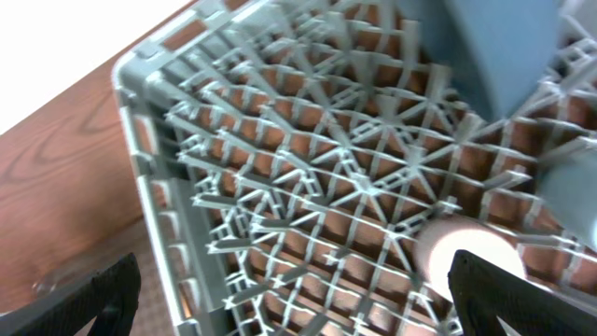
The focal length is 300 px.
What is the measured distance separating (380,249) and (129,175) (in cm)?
38.4

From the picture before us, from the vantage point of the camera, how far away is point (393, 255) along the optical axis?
0.32m

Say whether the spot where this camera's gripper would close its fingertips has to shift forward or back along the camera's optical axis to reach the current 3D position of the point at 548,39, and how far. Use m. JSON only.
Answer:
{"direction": "forward", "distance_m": 0.072}

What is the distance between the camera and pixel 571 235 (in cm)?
27.0

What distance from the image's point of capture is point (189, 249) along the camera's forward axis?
339 mm

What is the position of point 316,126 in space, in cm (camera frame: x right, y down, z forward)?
(2.6, -4.9, 37.3)

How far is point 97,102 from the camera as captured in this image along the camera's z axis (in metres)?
0.52

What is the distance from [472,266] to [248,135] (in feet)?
1.13

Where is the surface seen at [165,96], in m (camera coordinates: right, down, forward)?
(-0.190, -0.102, 0.441)

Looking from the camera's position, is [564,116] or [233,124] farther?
[233,124]

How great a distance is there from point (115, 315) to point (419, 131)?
31.1 centimetres

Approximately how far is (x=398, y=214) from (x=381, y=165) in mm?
56

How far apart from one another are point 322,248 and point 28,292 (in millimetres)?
498

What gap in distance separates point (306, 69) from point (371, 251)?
0.22 m

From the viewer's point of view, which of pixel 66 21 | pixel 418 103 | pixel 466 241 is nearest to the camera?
pixel 466 241

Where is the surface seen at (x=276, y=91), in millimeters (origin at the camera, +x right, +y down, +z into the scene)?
(-25, -98, 396)

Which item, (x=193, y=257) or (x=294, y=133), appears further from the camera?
(x=294, y=133)

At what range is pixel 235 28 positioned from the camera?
391 mm

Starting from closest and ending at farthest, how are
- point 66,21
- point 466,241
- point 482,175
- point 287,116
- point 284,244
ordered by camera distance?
1. point 466,241
2. point 482,175
3. point 284,244
4. point 287,116
5. point 66,21

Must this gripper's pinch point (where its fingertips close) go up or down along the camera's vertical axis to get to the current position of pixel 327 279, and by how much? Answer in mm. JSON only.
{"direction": "down", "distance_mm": 89}

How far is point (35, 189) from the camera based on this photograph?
20.83 inches

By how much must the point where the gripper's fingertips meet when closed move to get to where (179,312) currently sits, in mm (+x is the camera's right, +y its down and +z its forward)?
(-110, 104, 191)

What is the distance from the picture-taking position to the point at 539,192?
0.28 metres

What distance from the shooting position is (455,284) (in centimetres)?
9.0

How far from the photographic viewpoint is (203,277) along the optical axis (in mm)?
335

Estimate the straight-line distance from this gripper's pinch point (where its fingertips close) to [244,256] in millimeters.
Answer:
289

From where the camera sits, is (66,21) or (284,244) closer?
(284,244)
